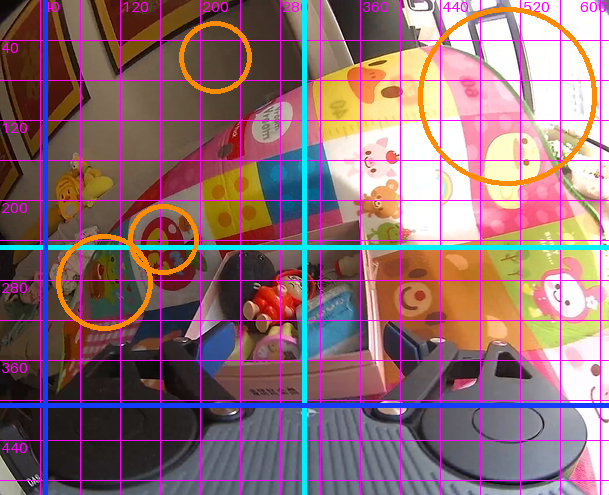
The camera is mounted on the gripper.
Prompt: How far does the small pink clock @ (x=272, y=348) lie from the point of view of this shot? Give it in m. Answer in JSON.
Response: {"result_m": 0.253}

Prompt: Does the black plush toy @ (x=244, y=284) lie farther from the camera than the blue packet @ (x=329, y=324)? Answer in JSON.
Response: {"result": true}

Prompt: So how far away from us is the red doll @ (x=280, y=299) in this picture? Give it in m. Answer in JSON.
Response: {"result_m": 0.295}

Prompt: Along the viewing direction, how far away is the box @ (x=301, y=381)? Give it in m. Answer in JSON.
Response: {"result_m": 0.230}

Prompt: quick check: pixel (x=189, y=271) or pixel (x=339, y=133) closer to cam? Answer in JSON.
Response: {"result": "pixel (x=339, y=133)"}

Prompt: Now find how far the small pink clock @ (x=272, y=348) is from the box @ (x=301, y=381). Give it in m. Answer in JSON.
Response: {"result_m": 0.042}

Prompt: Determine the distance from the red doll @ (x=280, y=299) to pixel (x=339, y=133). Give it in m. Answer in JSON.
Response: {"result_m": 0.237}

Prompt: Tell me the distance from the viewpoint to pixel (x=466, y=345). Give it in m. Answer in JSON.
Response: {"result_m": 0.231}

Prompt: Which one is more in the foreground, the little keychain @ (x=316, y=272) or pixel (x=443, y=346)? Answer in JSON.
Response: {"result": "pixel (x=443, y=346)"}

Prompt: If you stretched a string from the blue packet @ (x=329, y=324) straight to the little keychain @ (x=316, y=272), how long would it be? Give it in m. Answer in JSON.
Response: {"result_m": 0.119}

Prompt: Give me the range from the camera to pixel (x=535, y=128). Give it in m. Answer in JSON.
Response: {"result_m": 0.303}

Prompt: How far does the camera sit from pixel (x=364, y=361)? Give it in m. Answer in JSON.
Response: {"result_m": 0.204}

